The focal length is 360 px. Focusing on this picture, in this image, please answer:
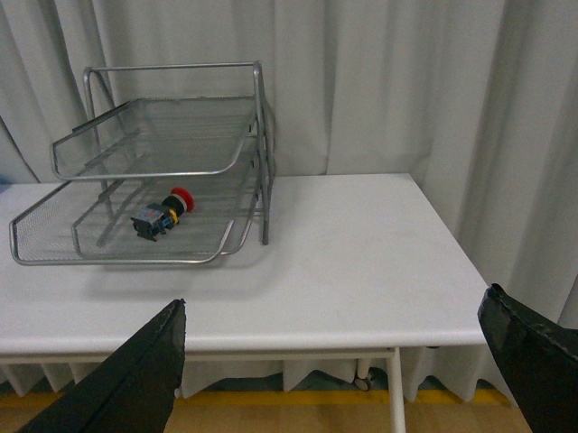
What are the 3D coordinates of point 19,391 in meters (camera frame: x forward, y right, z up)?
(1.169, -0.885, -0.562)

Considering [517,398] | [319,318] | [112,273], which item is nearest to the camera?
[517,398]

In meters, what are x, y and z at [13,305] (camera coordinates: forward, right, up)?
(0.492, -0.380, -0.117)

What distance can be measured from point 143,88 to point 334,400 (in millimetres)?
1055

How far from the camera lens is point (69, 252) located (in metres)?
0.472

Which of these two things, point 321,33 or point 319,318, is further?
point 321,33

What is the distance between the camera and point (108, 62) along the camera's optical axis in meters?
0.639

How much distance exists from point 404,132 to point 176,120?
0.463 metres

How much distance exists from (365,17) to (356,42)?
0.138 ft

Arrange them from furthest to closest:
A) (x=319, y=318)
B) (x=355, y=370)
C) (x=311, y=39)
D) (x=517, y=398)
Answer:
(x=355, y=370)
(x=311, y=39)
(x=319, y=318)
(x=517, y=398)

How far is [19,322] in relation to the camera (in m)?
0.465

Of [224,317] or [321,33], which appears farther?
[321,33]

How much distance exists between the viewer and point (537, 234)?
32.53 inches

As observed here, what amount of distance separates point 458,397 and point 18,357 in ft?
3.998

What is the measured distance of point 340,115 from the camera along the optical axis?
72.6 centimetres

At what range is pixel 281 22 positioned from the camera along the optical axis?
0.609 meters

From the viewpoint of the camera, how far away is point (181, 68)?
62.0 centimetres

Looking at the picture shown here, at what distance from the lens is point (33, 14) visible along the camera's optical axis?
59.8 cm

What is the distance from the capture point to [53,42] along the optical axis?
637 mm

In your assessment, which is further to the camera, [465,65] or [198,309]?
[465,65]

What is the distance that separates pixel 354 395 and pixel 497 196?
2.560ft

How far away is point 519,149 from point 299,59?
0.474m

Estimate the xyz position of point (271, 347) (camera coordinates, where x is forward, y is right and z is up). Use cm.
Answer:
(42.4, -2.1, -15.0)
